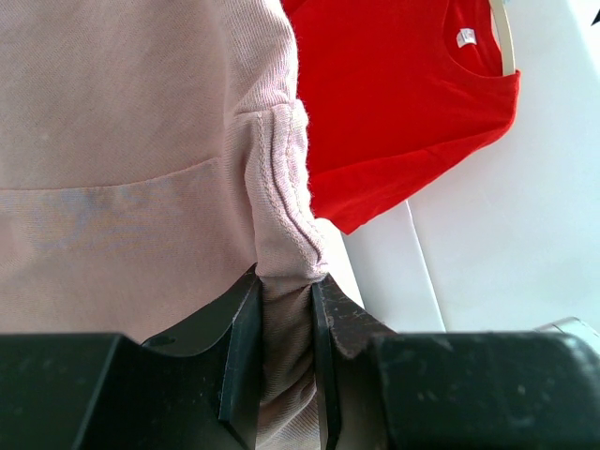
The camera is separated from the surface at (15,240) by 18.1 cm.
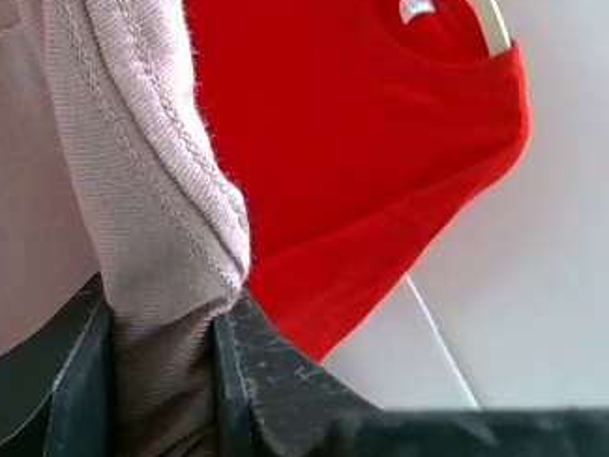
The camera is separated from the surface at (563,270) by 75.5 cm.
